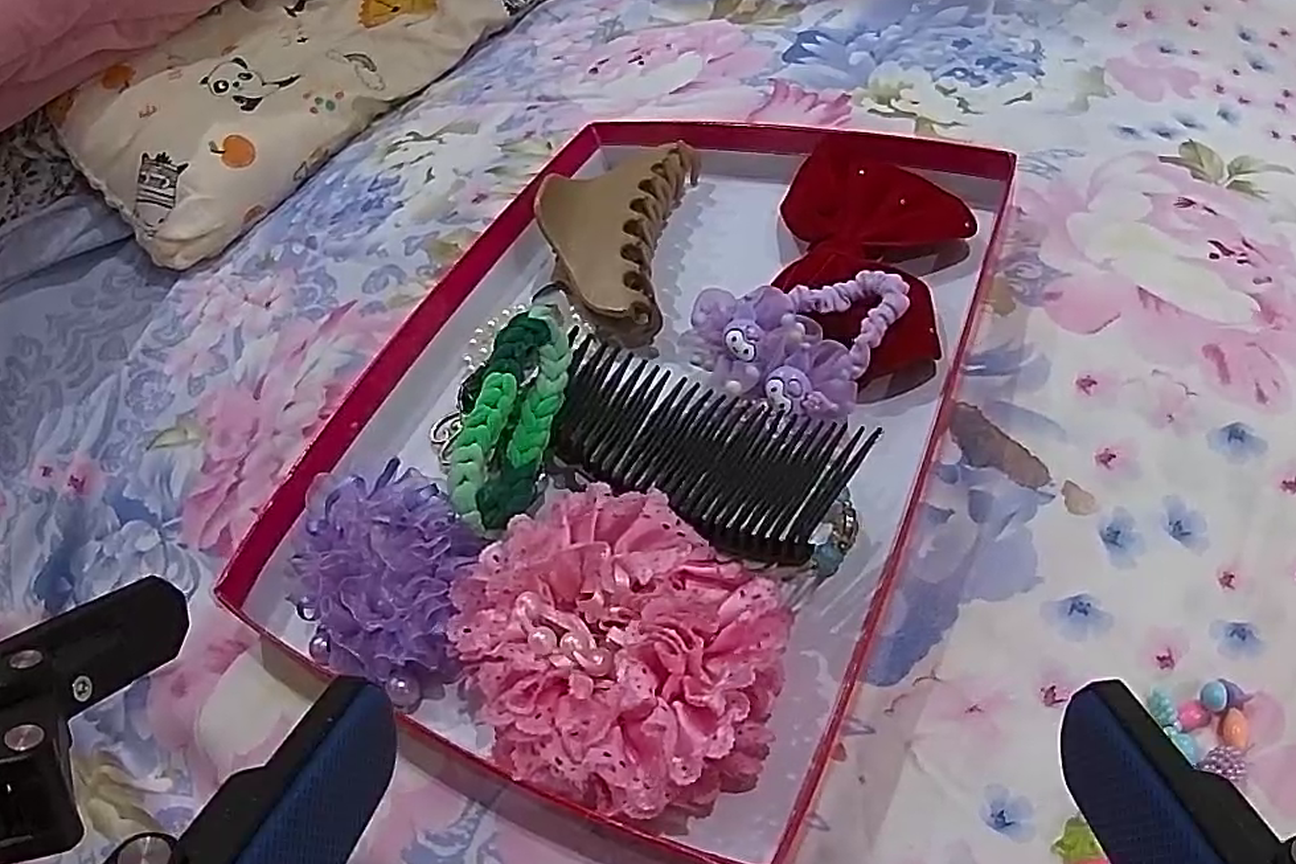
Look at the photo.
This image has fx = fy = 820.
From the camera's viewpoint, would 'go right of the pink flower near x=622, y=654' be a good hint for finding the red bow? yes
Reading the scene right to left like a line of text, which comes first, the pink flower near x=622, y=654 or the red bow? the red bow
Suppose a depth sensor read the pink flower near x=622, y=654 as exactly as far away as the red bow, and the reading for the red bow was accurate. Was the reading for the pink flower near x=622, y=654 too low or too high? too high
Assuming the red bow and the pink flower near x=622, y=654 were identical in real size, which would cover fewer pixels, the red bow or the pink flower near x=622, y=654? the red bow
